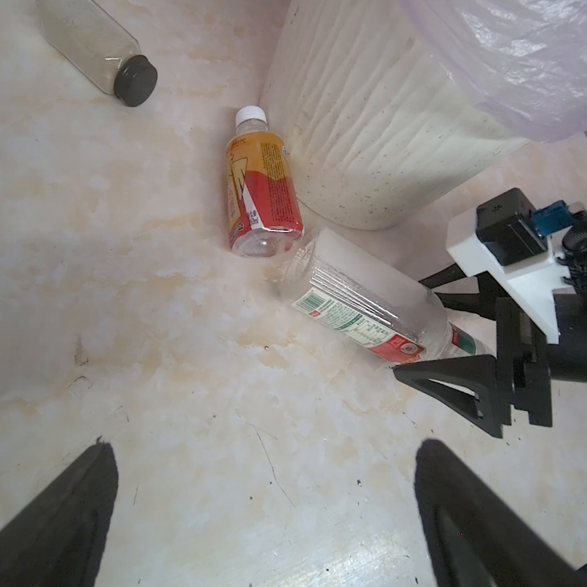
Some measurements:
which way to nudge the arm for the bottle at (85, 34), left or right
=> The side of the gripper that the bottle at (85, 34) is on is the left.
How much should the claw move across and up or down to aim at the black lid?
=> The alignment correction needed for the black lid in the gripper's frame is 4.3 inches to the left and 3.0 inches up.
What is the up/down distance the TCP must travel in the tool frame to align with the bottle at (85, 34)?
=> Measured in the wrist cam image, the bottle at (85, 34)'s vertical distance from the end effector's aim line is 4.2 inches up.
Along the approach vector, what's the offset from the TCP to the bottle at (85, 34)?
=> The forward distance from the fingertips along the approach axis to the bottle at (85, 34) is 12.1 inches.
